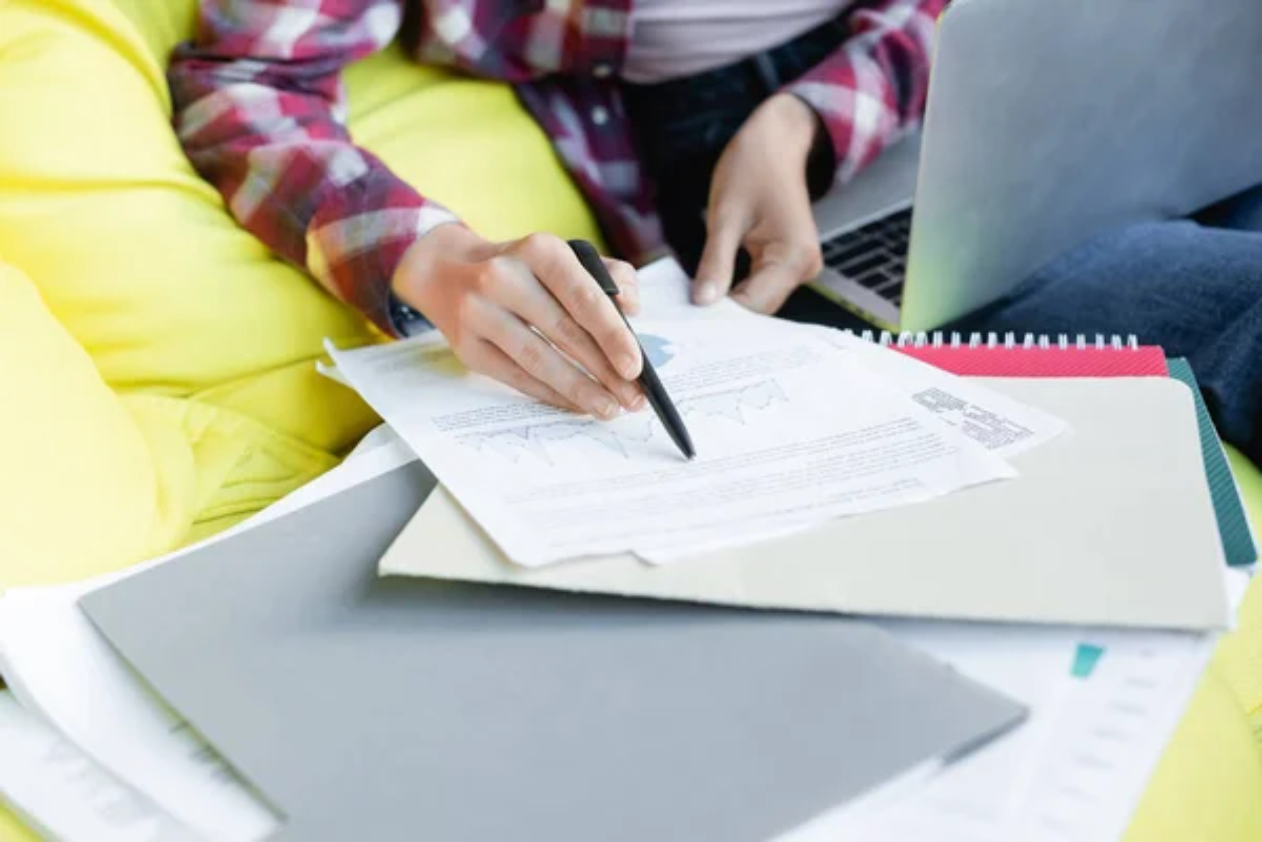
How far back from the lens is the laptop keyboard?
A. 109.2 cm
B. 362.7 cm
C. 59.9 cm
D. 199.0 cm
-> A. 109.2 cm
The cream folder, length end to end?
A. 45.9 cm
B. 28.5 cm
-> B. 28.5 cm
